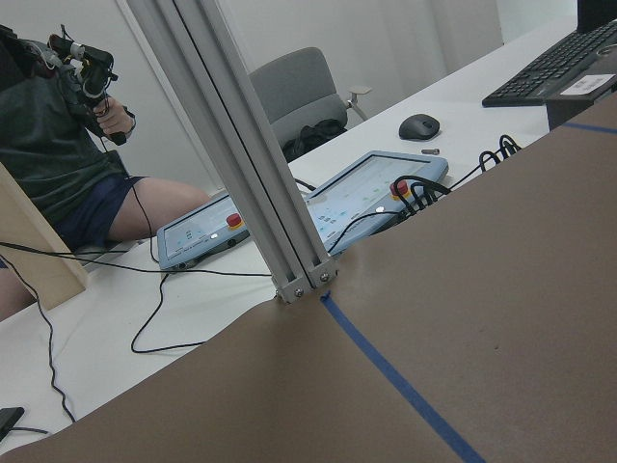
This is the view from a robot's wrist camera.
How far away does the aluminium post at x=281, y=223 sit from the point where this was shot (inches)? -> 17.5 inches.
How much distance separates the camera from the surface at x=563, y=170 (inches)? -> 19.4 inches.
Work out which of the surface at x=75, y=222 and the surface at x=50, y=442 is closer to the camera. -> The surface at x=50, y=442.
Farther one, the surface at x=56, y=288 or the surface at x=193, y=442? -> The surface at x=56, y=288.
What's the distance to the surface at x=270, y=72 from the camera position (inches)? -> 75.2 inches.
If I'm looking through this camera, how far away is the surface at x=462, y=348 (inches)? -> 13.7 inches.
